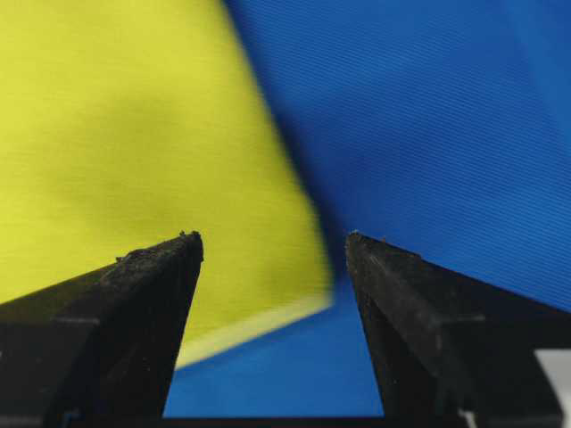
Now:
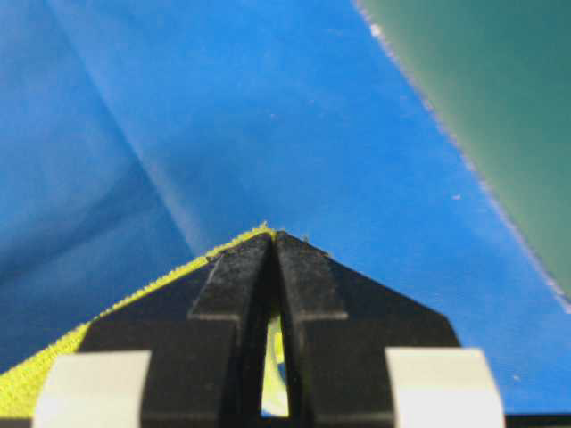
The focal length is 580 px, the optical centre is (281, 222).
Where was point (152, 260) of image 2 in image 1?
[509, 99]
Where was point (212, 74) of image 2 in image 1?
out of view
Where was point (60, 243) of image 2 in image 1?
[398, 61]
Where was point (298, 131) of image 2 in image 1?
out of view
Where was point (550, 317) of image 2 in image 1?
out of view
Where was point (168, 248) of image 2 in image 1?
[531, 86]
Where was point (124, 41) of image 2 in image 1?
out of view
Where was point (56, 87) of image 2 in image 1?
out of view
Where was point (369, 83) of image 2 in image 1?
out of view
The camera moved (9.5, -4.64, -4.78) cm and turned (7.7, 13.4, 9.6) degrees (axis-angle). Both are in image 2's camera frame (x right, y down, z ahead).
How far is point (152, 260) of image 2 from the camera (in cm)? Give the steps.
Same point in image 1: (509, 99)
Lens distortion: small
With the camera's turn undone = (509, 99) rotated by (-7.7, -13.4, -9.6) degrees = (345, 161)
Shift in x = 345 − 152 = 193 px
Pixels from centre = 345 − 281 = 64 px
Depth = (focal length × move right − pixels from centre × move ahead) / shift = (580 × 9.5 − 64 × (-4.78)) / 193 = (5510 − (-305.92)) / 193 = 5815.92 / 193 = 30.1 cm
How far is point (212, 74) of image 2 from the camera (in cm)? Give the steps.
Same point in image 1: out of view, so can't triangulate
Estimated depth ≈ 33.7 cm
